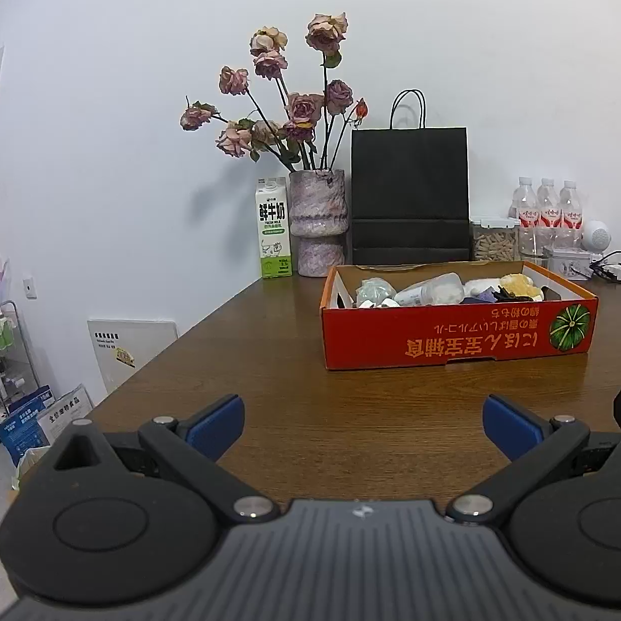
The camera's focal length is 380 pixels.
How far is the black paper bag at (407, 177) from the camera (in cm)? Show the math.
Real size ≈ 25.1 cm
Endpoints: (351, 179), (467, 175)
Apparent size = √((467 - 351)² + (179 - 175)²) = 116 px
Depth = focal length · real size / apparent size = 380 · 25.1 / 116 = 82.2 cm
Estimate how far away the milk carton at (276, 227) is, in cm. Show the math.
Real size ≈ 7.3 cm
Endpoints: (257, 229), (288, 226)
Apparent size = √((288 - 257)² + (229 - 226)²) = 31 px
Depth = focal length · real size / apparent size = 380 · 7.3 / 31 = 89.5 cm
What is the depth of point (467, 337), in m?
0.401
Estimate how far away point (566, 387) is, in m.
0.345
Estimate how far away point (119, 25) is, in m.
0.784
